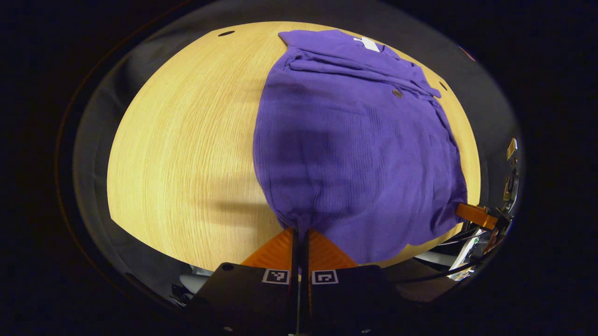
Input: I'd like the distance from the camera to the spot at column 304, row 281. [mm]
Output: 65
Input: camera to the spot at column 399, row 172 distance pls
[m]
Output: 0.168
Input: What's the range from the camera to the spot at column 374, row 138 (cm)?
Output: 17.3
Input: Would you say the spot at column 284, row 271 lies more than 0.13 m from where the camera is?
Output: No
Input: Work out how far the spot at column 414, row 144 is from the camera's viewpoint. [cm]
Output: 18.0
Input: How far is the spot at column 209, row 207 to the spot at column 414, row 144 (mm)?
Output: 309
